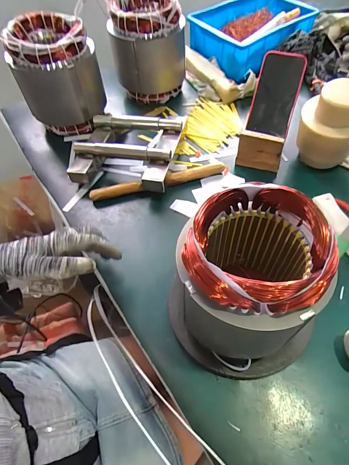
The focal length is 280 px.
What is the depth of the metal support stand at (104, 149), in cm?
53.1
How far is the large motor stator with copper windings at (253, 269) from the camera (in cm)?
32.1
